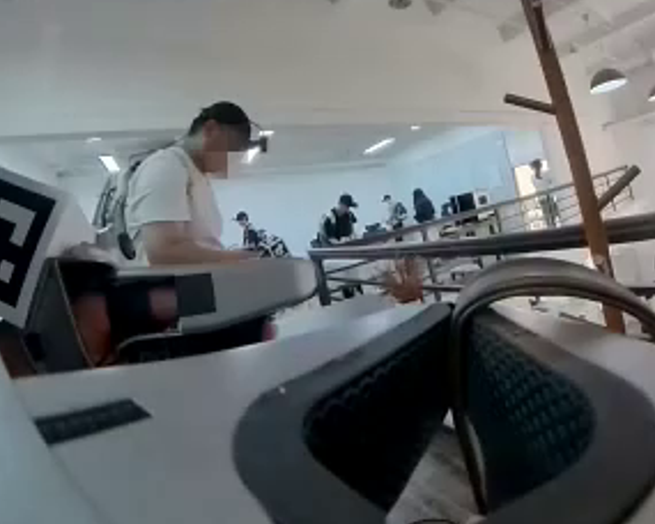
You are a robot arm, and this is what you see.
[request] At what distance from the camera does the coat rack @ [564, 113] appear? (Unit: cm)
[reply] 41.0
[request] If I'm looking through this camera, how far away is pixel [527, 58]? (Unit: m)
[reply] 4.125
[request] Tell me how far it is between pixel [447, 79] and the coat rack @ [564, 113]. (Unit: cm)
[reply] 413.0
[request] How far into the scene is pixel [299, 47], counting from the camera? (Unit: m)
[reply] 3.251
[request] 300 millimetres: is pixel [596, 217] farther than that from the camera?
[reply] yes
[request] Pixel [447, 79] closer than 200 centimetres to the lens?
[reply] no
